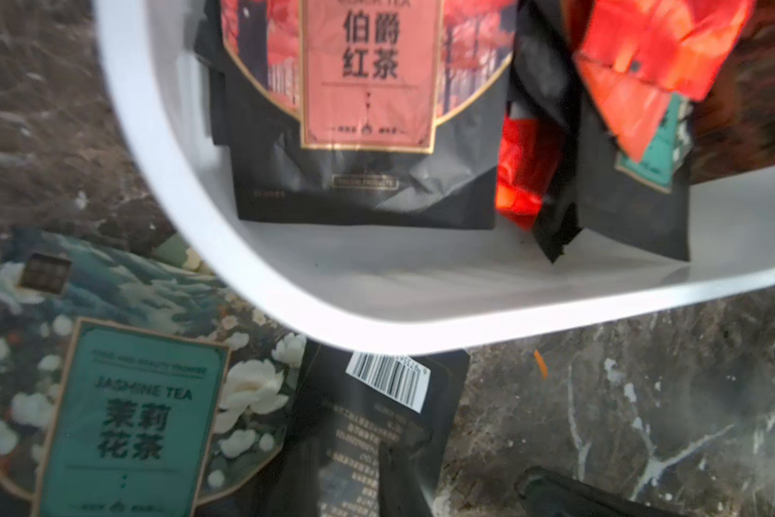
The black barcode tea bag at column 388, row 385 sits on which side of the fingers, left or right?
Right

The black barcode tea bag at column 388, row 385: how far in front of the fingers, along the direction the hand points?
3.4 cm

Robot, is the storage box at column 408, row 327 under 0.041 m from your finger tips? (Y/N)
N

